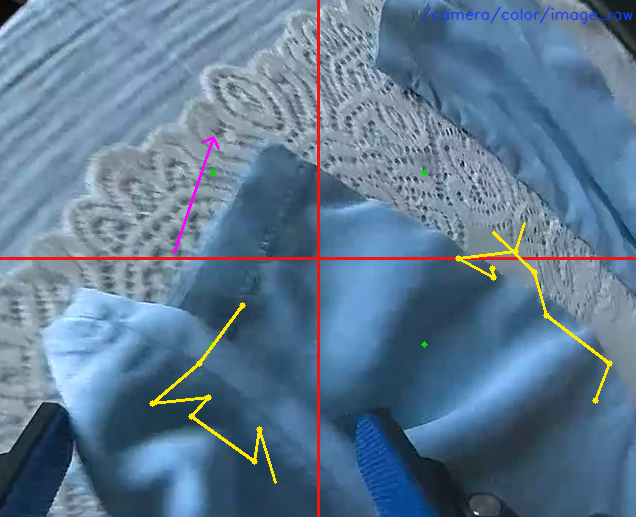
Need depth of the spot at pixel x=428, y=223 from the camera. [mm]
162mm
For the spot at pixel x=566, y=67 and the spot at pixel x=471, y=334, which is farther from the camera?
the spot at pixel x=566, y=67
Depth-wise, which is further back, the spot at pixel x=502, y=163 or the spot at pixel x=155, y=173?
the spot at pixel x=502, y=163
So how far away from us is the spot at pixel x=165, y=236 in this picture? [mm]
126mm
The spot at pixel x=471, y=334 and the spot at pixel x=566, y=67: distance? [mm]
203mm
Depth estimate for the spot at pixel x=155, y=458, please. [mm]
98mm
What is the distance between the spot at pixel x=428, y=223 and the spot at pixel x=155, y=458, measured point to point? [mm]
116mm
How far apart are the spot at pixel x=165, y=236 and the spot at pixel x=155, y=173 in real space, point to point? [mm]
20mm
